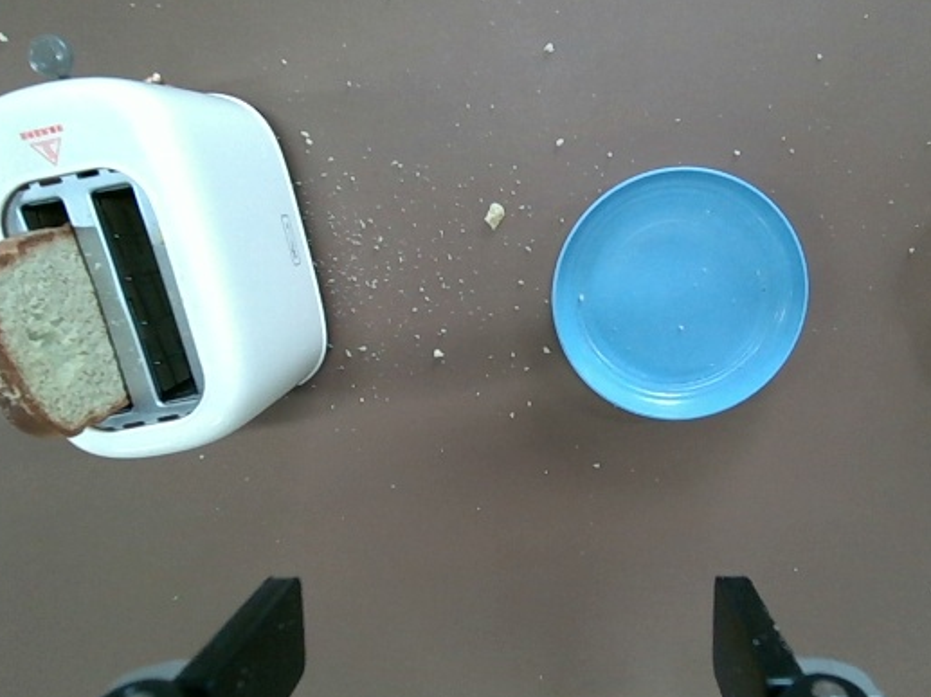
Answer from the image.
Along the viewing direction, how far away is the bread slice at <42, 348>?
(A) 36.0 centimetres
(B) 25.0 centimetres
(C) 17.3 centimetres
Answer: A
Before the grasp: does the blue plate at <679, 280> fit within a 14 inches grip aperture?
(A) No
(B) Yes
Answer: B
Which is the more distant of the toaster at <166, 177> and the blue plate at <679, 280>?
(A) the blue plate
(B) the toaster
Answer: A
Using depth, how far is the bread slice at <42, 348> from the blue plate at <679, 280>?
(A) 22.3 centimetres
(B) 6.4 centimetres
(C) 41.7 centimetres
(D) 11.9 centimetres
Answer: C
